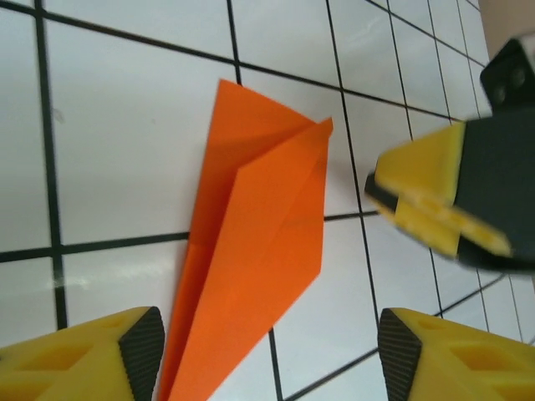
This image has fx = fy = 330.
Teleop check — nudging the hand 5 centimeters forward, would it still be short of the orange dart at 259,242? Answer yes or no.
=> Yes.
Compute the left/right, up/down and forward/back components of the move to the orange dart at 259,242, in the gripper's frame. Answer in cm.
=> Left by 0.6 centimeters, down by 3.0 centimeters and forward by 8.8 centimeters.
